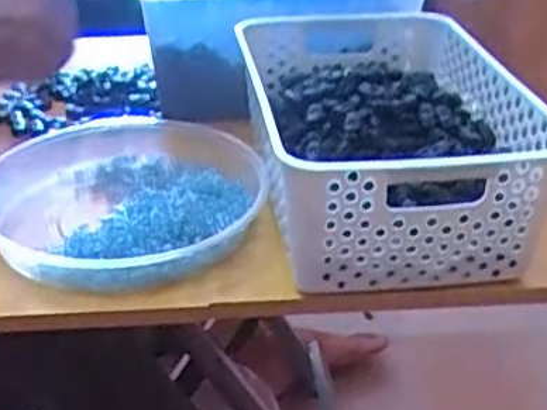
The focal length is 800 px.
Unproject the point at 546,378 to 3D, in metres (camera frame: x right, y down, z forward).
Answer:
(0.396, 0.252, 1.184)

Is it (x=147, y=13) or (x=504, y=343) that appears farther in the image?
(x=504, y=343)

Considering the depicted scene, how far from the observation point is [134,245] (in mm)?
557

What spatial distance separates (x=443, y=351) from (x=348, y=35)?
0.627 metres

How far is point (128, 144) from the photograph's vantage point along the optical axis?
725 millimetres

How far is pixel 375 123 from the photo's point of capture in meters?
0.633

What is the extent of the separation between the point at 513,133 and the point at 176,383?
41.4 centimetres

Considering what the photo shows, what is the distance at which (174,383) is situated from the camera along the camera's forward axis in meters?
0.801

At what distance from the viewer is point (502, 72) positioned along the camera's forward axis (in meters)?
0.630

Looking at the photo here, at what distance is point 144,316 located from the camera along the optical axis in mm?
551

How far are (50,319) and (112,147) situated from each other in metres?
0.215

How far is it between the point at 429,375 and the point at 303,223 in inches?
29.23

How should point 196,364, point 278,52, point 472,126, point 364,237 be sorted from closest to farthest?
point 364,237
point 472,126
point 278,52
point 196,364

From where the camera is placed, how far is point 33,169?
67.9 centimetres

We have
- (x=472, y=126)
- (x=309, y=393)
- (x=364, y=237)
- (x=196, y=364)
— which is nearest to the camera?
(x=364, y=237)

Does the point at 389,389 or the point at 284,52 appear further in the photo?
the point at 389,389

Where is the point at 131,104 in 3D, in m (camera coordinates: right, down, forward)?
(-0.139, -0.098, 0.777)

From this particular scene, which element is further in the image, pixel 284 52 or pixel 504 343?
pixel 504 343

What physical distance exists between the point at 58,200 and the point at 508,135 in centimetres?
36.9

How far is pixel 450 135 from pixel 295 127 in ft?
0.397

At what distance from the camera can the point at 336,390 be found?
1.177 meters

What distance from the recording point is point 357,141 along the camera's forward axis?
61.4cm

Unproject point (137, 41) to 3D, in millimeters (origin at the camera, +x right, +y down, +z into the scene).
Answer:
(-174, -210, 1018)
